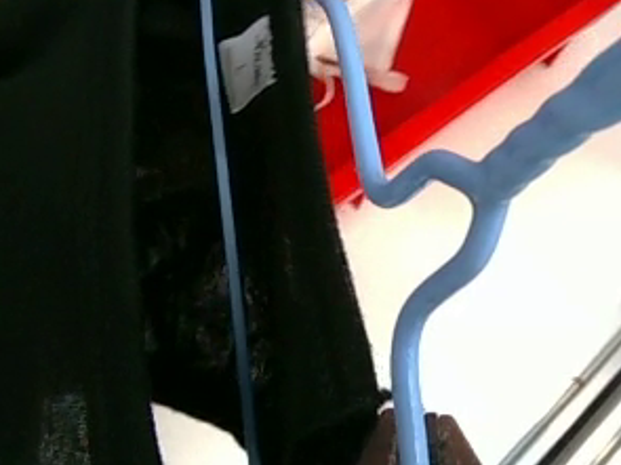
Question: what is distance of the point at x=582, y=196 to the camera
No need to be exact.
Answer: I'd estimate 51 centimeters.

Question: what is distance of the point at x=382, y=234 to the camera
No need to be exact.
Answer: I'd estimate 47 centimeters.

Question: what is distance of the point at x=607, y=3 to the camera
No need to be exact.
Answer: I'd estimate 48 centimeters.

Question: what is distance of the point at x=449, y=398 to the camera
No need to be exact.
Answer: I'd estimate 44 centimeters.

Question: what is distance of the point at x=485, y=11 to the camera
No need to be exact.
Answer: I'd estimate 55 centimeters.

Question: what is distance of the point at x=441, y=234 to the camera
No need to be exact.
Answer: I'd estimate 48 centimeters.

